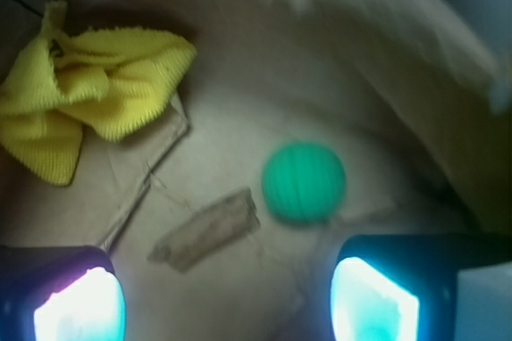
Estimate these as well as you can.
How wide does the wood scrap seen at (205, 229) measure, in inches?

Roughly 0.9 in.

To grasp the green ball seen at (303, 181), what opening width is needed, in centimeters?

The green ball seen at (303, 181): about 4.4 cm.

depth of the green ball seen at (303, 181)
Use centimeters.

Approximately 15.5 cm.

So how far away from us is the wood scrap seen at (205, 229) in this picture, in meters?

About 0.163 m.

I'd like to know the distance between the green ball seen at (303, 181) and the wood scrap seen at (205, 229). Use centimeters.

About 5.9 cm.

